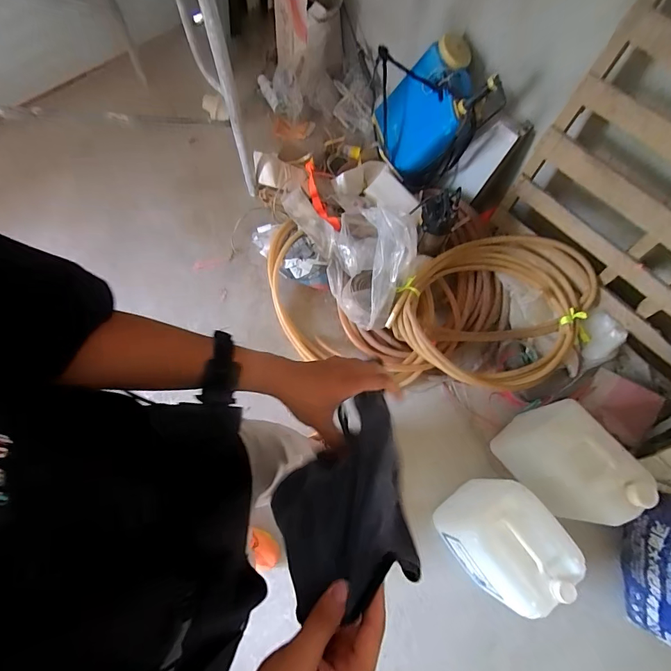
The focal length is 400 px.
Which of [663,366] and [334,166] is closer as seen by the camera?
[663,366]

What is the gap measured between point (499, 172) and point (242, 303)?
1.221 m

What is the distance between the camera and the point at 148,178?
1.753 meters

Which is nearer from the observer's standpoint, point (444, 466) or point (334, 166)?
point (444, 466)

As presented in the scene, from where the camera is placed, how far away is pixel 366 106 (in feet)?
6.596

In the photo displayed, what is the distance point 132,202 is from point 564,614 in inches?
93.67

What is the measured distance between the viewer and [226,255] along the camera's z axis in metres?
1.704

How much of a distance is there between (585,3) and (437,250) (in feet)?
2.932

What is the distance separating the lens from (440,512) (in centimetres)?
131.0

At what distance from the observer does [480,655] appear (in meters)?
1.309

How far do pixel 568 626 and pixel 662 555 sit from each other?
48.1 centimetres

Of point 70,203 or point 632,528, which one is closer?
point 632,528

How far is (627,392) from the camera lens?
1.469 m

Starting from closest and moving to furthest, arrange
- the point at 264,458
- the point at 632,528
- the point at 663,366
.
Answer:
1. the point at 264,458
2. the point at 632,528
3. the point at 663,366

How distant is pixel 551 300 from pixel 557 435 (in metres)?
0.624

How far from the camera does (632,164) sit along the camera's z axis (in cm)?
130.2

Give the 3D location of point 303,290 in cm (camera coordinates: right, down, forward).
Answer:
(-13.7, -19.3, 168.4)

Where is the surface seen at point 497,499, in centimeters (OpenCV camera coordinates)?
(45.1, 45.7, 110.1)

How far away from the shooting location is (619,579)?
134.0 centimetres

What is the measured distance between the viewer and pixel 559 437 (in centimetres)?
116.0

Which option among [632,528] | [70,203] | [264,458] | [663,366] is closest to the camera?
[264,458]

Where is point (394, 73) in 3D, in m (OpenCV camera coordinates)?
(0.243, -1.086, 1.640)

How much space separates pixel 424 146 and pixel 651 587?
65.59 inches
